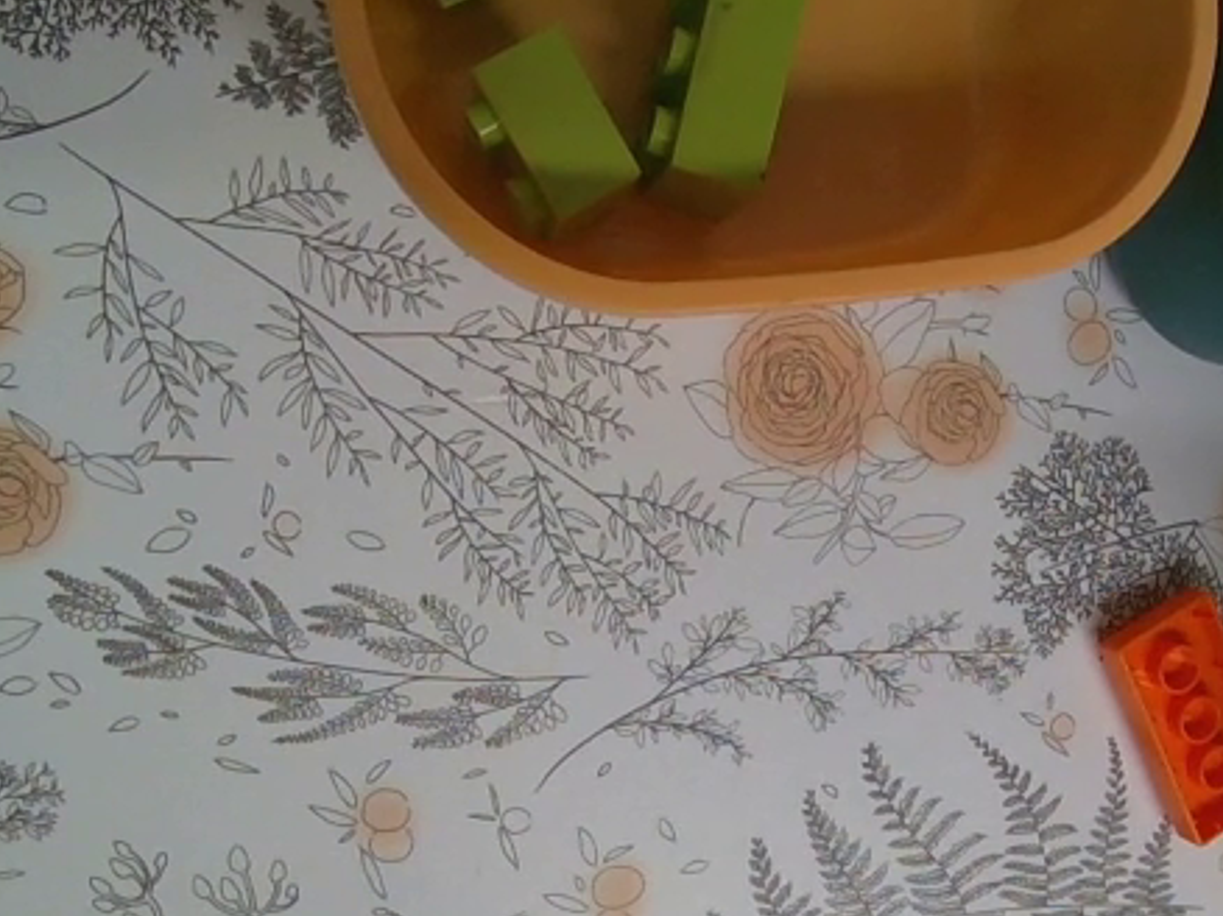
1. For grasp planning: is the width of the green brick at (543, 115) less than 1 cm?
nope
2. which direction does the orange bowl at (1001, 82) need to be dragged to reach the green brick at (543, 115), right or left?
left
